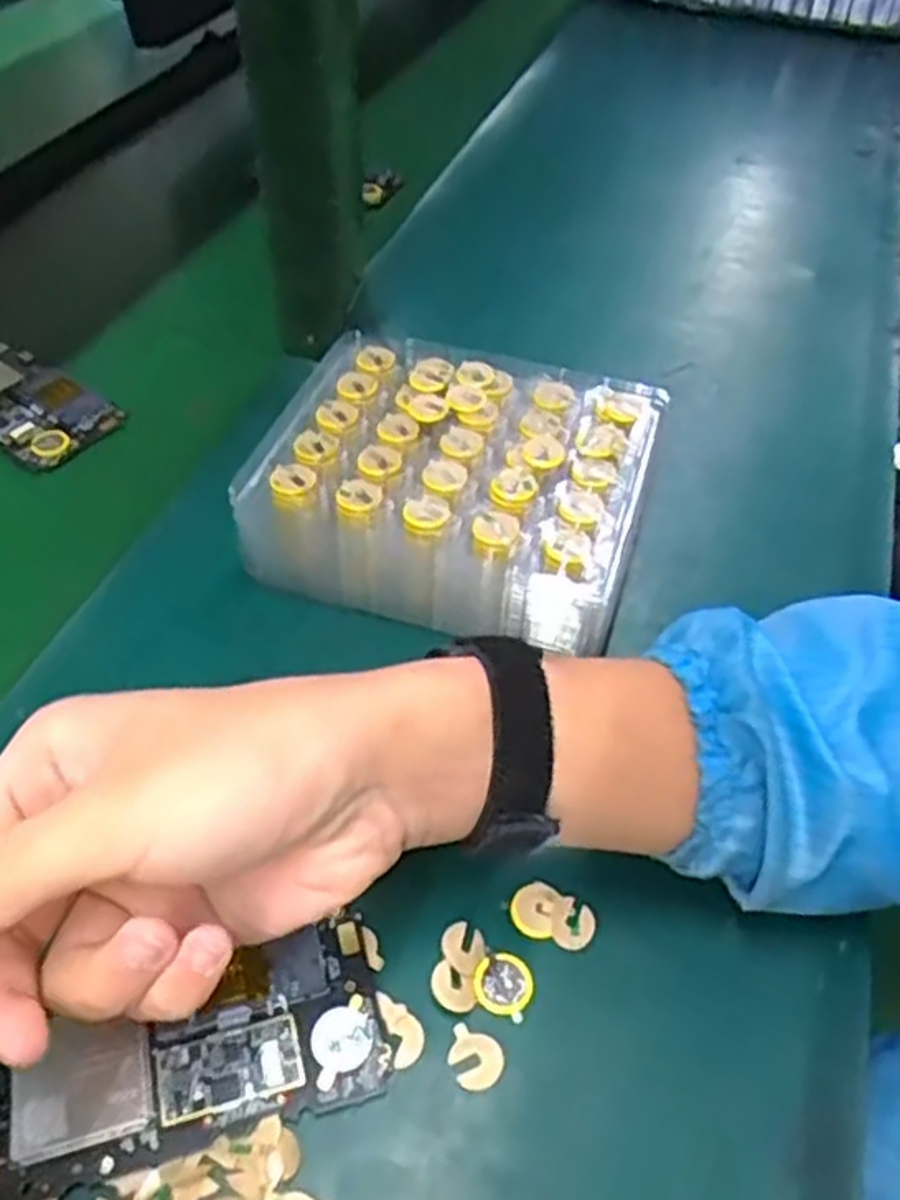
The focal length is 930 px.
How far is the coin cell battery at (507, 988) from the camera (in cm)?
32.3
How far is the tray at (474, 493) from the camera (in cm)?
45.0
